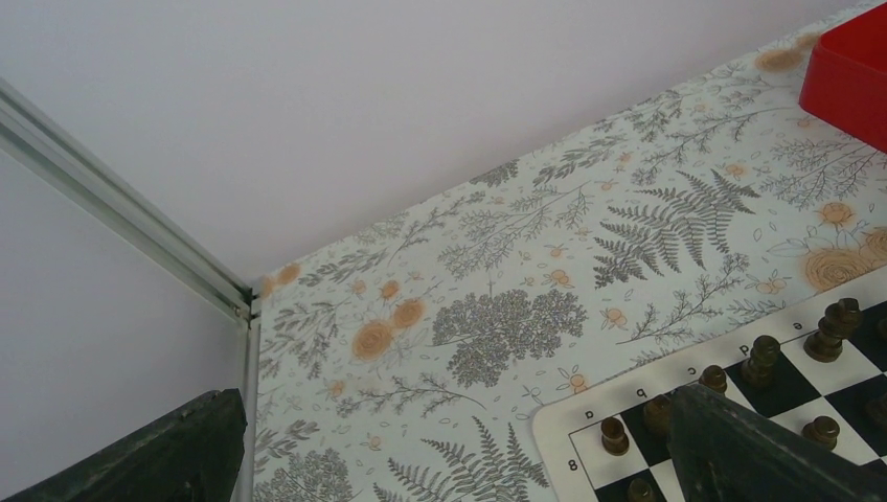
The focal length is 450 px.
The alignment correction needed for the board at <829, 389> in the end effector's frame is 22.8 cm to the right and 11.9 cm down.
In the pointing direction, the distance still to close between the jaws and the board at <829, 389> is 14.1 cm.
